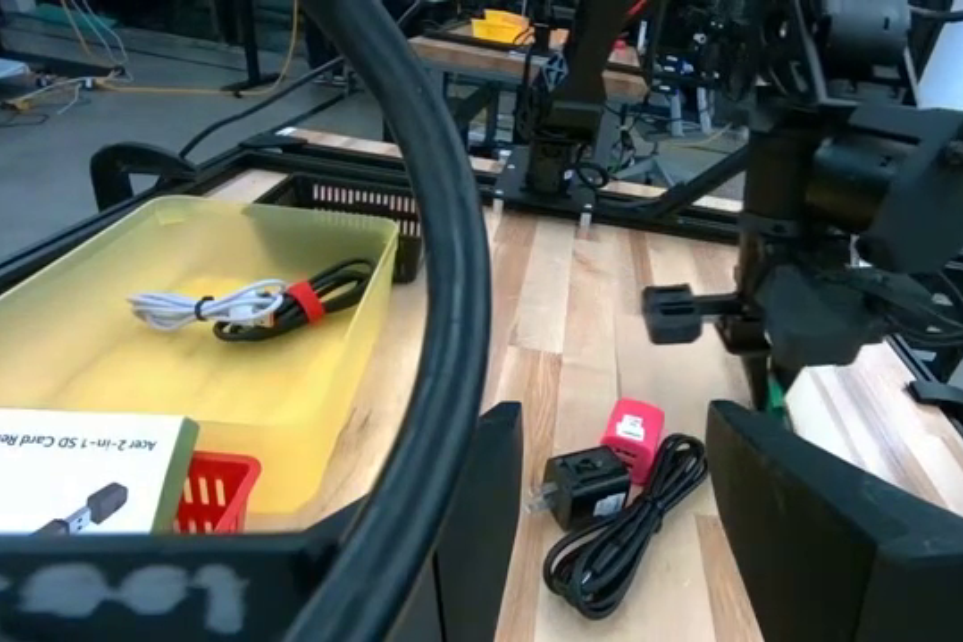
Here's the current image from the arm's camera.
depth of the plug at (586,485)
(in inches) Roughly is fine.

around 12 inches

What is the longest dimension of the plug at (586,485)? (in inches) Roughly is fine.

around 2 inches

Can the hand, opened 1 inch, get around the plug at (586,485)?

no

